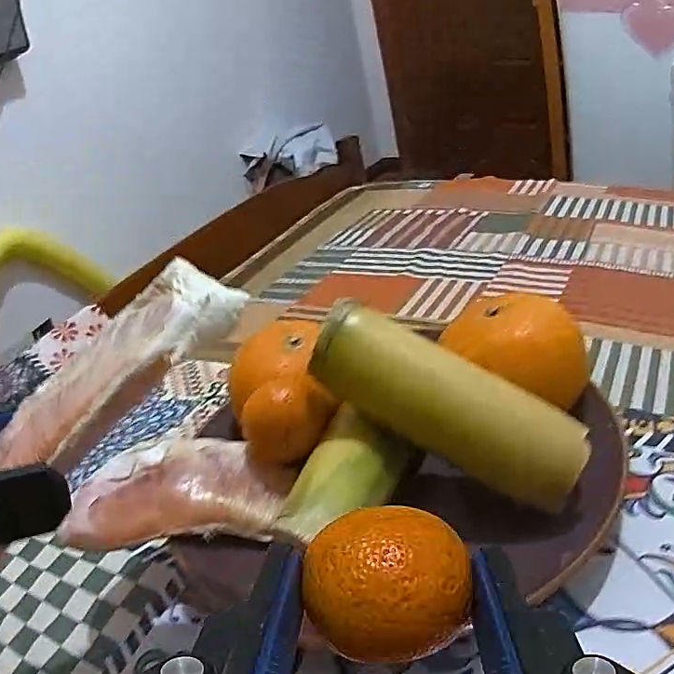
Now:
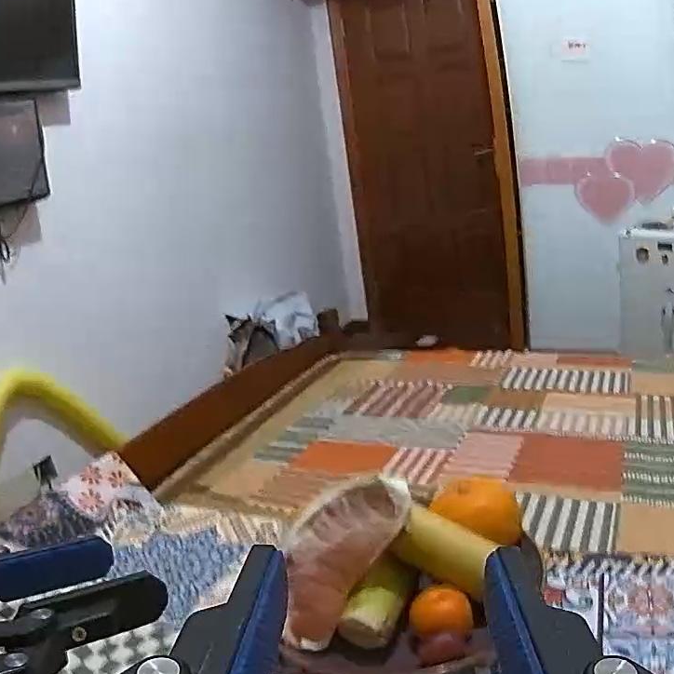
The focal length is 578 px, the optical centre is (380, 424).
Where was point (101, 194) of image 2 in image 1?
[90, 40]
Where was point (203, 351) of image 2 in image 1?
[216, 193]
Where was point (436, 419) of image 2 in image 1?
[469, 248]
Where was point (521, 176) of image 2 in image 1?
[561, 3]
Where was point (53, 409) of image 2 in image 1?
[51, 268]
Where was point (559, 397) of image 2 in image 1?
[611, 227]
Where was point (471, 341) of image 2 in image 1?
[509, 178]
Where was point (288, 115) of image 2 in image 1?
out of view
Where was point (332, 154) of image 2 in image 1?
out of view
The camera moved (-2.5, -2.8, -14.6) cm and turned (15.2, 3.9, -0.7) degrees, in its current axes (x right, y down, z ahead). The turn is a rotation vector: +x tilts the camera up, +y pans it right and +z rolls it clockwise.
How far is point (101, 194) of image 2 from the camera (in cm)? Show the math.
Match in image 1: (90, 40)
Lens distortion: too large to triangulate
Depth ≈ 148.5 cm
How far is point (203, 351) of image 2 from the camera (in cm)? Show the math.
Match in image 1: (216, 193)
Lens distortion: too large to triangulate
Depth ≈ 201.1 cm
